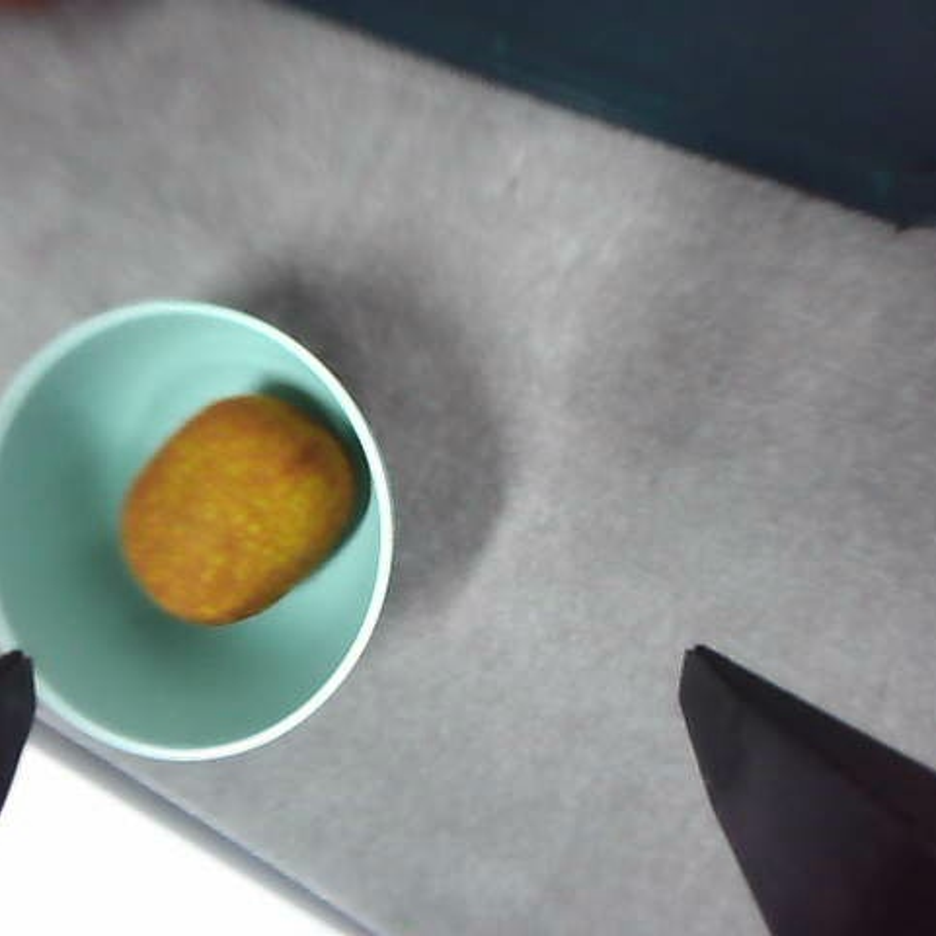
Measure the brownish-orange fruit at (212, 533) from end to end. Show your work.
Physical span ≈ 6.8 cm
Endpoints: (151, 595), (320, 426)
Apparent span = sqrt((320 - 151)^2 + (595 - 426)^2) = 239 px
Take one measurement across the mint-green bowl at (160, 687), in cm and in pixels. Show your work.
Physical span ≈ 12.1 cm
Endpoints: (46, 348), (317, 708)
Apparent span = sqrt((317 - 46)^2 + (708 - 348)^2) = 451 px
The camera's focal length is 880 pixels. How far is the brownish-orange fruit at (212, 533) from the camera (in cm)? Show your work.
Distance from the camera = focal length * physical span / apparent span = 880 * 6.8 / 239 = 25.0 cm
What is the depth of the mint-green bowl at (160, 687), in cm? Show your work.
Distance from the camera = focal length * physical span / apparent span = 880 * 12.1 / 451 = 23.6 cm
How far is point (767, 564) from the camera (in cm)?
24.3
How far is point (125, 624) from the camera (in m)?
0.268
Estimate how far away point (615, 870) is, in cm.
25.7
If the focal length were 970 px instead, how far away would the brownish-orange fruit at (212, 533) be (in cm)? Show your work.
Distance from the camera = focal length * physical span / apparent span = 970 * 6.8 / 239 = 27.6 cm
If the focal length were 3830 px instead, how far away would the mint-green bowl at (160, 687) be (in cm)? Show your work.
Distance from the camera = focal length * physical span / apparent span = 3830 * 12.1 / 451 = 102.8 cm
